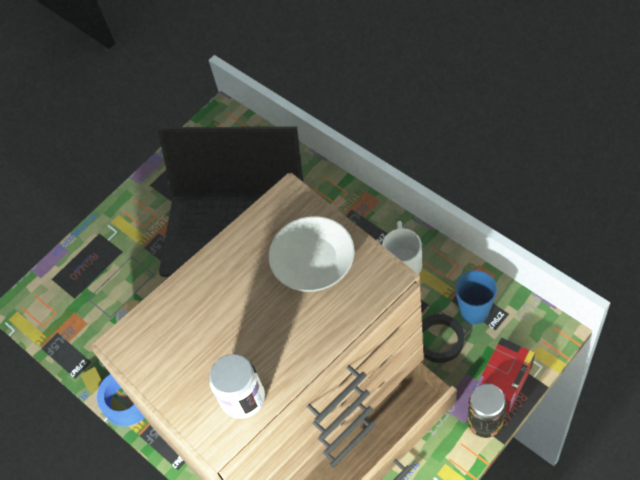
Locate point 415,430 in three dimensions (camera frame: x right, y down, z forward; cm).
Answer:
(18.3, 36.6, 184.8)

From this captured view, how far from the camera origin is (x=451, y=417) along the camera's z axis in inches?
76.18

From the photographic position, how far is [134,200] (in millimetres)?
2290

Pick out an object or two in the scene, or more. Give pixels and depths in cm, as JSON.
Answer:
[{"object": "box", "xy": [508, 369], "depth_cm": 190.3}]

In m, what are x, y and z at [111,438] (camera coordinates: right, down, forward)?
(-0.644, 0.613, 2.976)

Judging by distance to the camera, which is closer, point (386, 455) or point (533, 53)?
point (386, 455)

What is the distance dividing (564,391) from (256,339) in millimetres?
1021

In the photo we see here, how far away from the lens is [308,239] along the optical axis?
1.695 metres

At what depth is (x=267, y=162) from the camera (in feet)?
7.118

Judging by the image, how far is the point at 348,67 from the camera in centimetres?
361.5

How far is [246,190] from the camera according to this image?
2.230m

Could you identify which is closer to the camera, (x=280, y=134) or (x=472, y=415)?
(x=472, y=415)

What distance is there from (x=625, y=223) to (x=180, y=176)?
1618 millimetres

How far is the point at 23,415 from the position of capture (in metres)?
3.048

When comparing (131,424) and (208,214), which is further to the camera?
(208,214)

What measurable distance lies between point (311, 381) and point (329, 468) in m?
0.395

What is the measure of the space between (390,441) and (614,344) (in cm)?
128.6

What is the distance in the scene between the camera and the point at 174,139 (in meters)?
2.157
